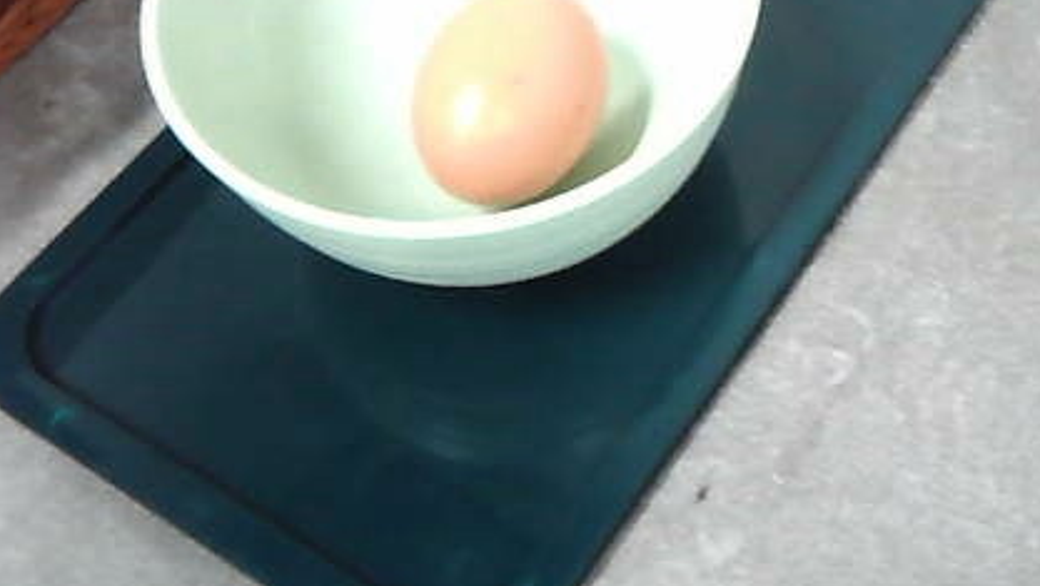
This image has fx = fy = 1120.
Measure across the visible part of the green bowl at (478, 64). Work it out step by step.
Actual size ≈ 12.5 cm
Edge pixels: (145, 64), (739, 64)
Size in pixels = 739 - 145 = 594 px
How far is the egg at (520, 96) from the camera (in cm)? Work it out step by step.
Actual size ≈ 4.2 cm
Edge pixels: (420, 71), (599, 116)
Size in pixels = √((599 - 420)² + (116 - 71)²) = 185 px
Distance = focal length · actual size / size in pixels = 1120 · 4.2 / 185 = 25.4 cm
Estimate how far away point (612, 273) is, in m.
0.283
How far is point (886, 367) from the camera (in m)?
0.274
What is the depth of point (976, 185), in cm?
29.4
